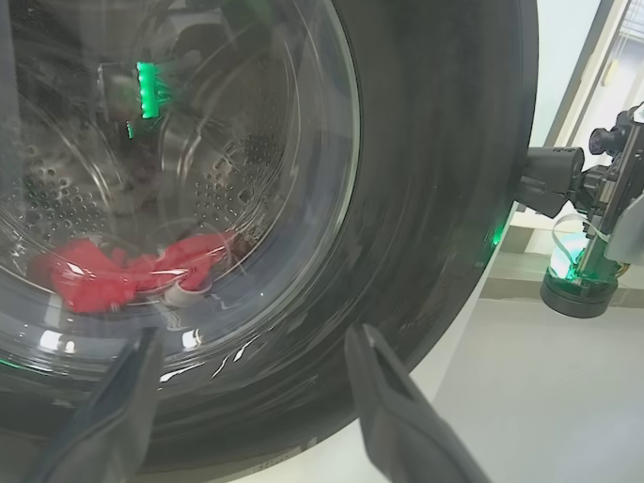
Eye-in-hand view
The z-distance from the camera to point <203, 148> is 35 cm.
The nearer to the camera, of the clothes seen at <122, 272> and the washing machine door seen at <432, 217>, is the washing machine door.
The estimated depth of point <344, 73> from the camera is 30 cm.
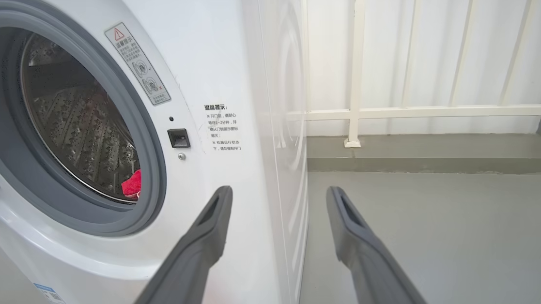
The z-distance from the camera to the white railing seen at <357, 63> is 103 cm.
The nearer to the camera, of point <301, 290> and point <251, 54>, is point <251, 54>.
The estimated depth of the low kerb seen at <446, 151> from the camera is 101 cm.
